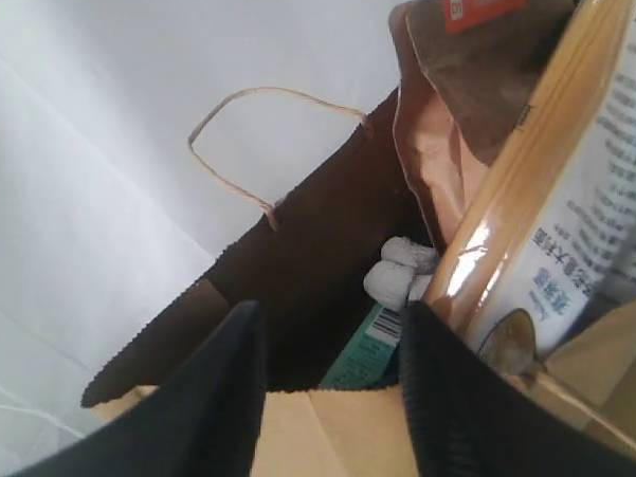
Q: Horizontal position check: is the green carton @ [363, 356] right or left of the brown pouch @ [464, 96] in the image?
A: left
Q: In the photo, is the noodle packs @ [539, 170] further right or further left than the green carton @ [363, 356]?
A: right
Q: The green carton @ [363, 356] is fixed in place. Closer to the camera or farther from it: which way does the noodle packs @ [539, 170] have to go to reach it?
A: farther
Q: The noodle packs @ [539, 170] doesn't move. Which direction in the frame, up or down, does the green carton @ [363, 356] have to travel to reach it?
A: up
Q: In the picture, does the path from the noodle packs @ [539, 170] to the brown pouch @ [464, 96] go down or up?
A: up
